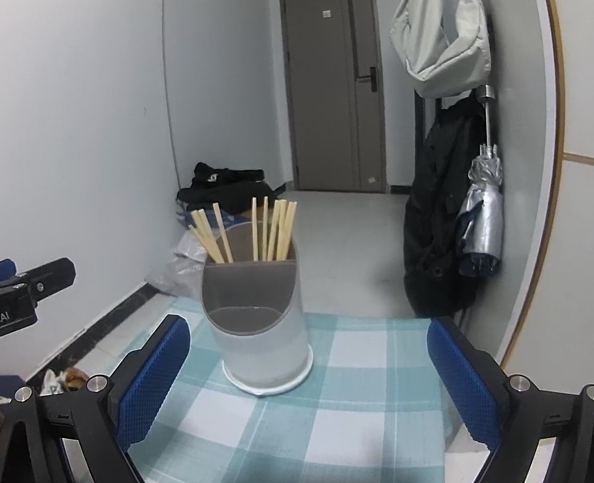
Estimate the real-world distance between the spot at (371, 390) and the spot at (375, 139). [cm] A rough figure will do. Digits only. 239
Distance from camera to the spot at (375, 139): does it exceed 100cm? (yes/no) yes
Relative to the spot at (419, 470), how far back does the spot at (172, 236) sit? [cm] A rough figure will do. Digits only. 124
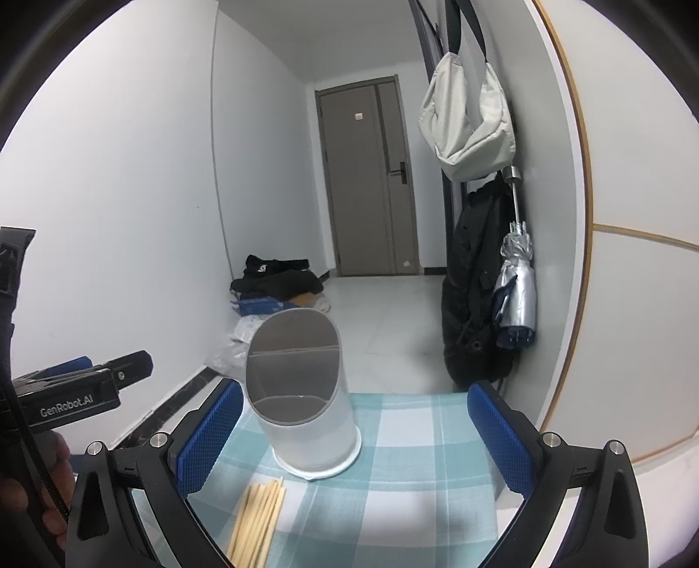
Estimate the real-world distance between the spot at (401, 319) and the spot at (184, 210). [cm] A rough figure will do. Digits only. 138
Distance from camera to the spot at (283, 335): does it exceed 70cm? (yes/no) no
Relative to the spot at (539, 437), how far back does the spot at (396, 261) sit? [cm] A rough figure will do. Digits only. 254
